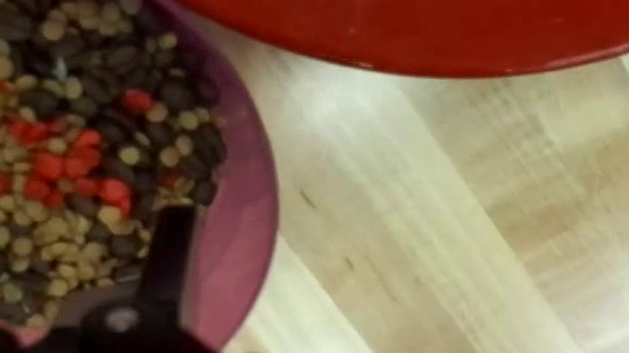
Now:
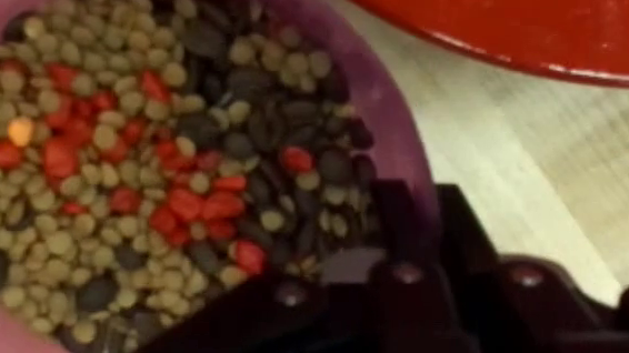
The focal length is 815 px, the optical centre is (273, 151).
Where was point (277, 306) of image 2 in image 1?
on the gripper
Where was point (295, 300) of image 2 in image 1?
on the gripper
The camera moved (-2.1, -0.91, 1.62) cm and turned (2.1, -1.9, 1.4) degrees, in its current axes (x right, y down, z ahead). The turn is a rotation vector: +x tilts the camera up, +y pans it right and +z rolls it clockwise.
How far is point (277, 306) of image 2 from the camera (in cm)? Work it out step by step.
Same point in image 1: it moves with the camera, so can't triangulate
Estimated depth: about 11.5 cm
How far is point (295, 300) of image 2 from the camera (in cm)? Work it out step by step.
Same point in image 1: it moves with the camera, so can't triangulate
Estimated depth: about 11.7 cm
